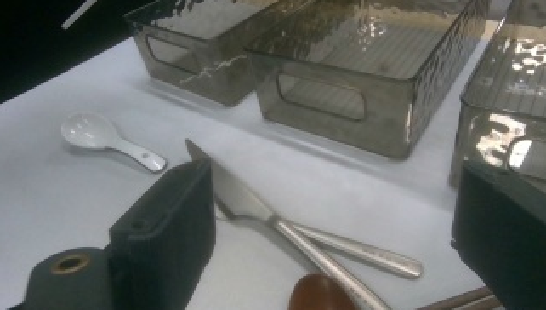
For the fork at (358, 249) versus point (427, 36), closer to the camera is the fork at (358, 249).
Point (490, 29) appears at a camera distance of 16.6 inches.
The camera sees point (472, 48) at a depth of 15.0 inches.
The vector from point (259, 193) to the fork at (358, 249) has a length of 3.7 inches.
Seen from the camera, of point (259, 193) and point (403, 258) the further one is point (259, 193).
The distance from point (490, 29) to point (427, 36) is 2.9 inches.
Taking depth into account, point (24, 269) and point (165, 298) are 11.0 inches apart.
For point (24, 269) versus point (165, 298), the deeper object is point (24, 269).
